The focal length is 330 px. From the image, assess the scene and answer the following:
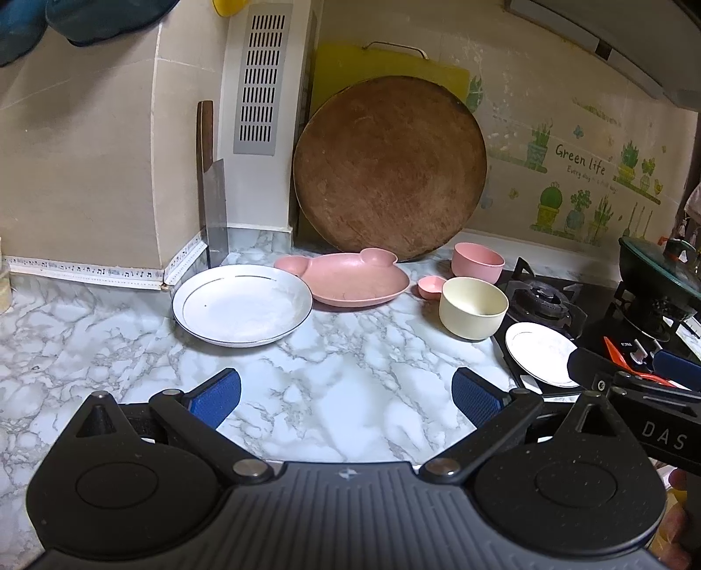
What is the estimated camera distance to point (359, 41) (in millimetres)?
556

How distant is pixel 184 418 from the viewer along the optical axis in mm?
79

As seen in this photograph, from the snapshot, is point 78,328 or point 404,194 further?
point 404,194

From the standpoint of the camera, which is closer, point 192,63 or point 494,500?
point 494,500

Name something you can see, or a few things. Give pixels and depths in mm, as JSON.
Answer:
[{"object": "small pink dish", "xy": [429, 287], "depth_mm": 603}]

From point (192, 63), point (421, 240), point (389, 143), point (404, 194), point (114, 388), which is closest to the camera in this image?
point (114, 388)

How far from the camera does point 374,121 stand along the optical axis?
0.523 metres

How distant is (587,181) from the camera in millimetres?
703

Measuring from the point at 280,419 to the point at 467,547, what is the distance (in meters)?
0.314

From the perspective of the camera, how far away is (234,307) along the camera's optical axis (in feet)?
1.568

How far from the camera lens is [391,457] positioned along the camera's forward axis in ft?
0.976

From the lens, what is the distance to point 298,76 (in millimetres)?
486

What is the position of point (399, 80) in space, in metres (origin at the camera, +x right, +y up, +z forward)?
(0.092, 0.368, 0.481)

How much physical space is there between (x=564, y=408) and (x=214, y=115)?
2.027ft

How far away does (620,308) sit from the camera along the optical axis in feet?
2.137

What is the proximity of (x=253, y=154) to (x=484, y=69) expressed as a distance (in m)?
0.557

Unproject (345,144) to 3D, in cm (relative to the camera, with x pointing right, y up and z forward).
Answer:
(-0.1, 26.2, 54.1)

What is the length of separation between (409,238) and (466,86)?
14.49 inches
